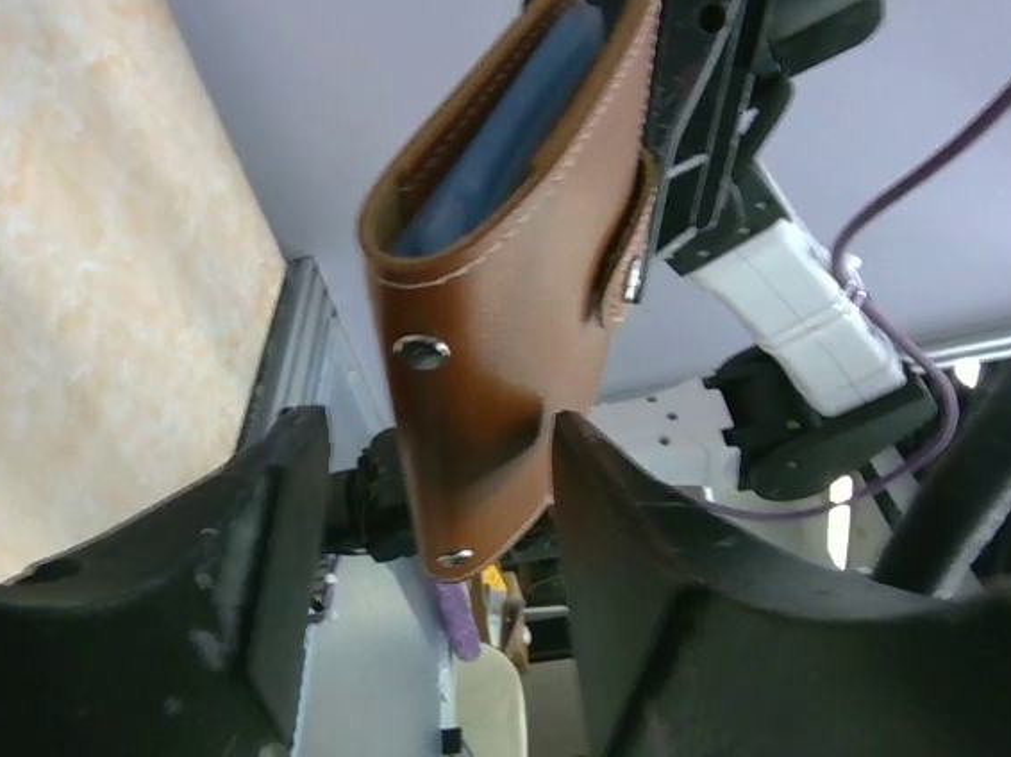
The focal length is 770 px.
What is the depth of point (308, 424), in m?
0.130
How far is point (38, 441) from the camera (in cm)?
36.0
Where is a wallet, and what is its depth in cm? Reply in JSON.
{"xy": [508, 204], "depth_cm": 10.2}
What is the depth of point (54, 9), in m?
0.450
